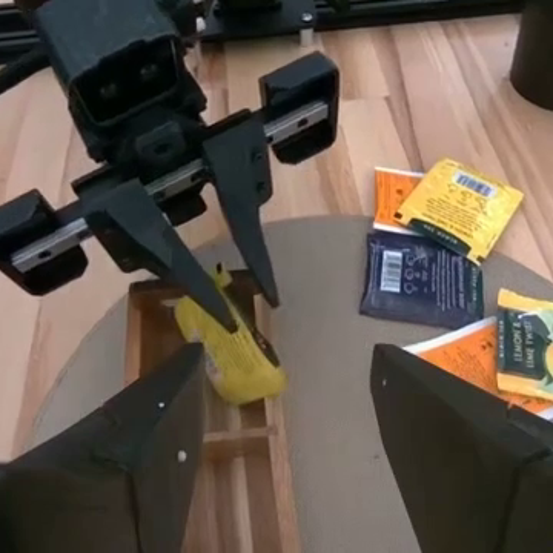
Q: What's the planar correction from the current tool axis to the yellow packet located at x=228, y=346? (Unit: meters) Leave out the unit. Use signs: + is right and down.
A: (-0.020, 0.061)
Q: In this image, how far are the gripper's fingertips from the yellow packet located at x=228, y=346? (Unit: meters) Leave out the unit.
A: 0.137
